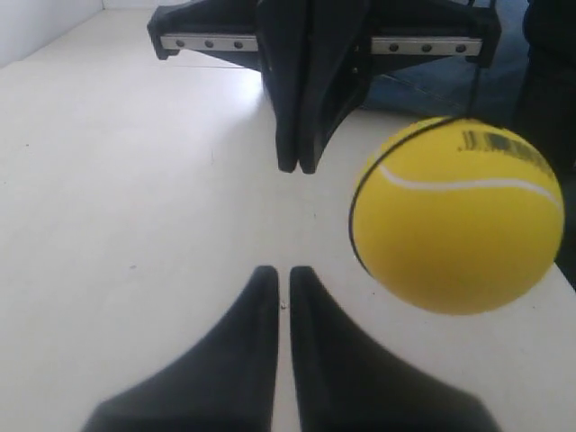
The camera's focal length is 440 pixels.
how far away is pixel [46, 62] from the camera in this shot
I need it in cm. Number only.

76.7

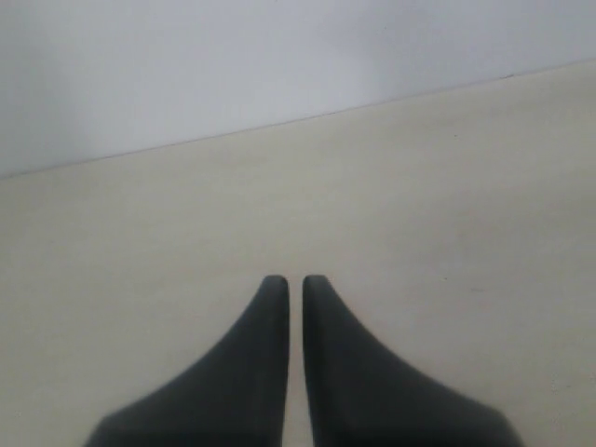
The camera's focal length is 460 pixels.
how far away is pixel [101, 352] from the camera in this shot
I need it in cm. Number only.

36.6

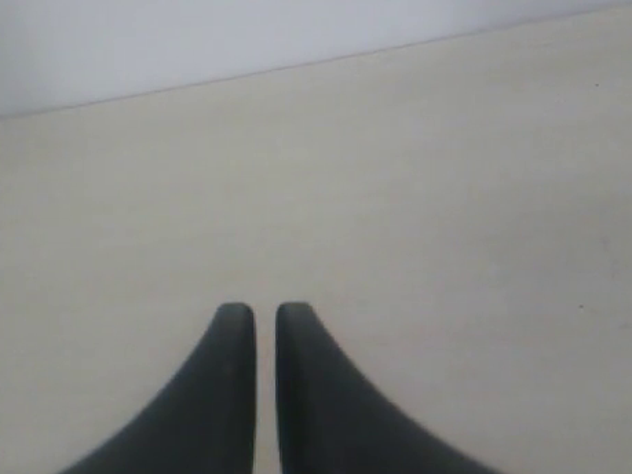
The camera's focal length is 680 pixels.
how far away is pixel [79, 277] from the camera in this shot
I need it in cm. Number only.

45.1

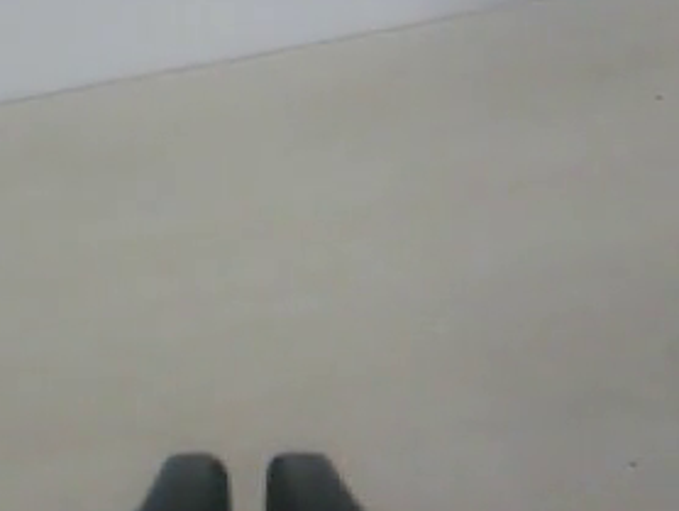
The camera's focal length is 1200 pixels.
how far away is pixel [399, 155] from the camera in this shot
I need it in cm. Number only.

56.0

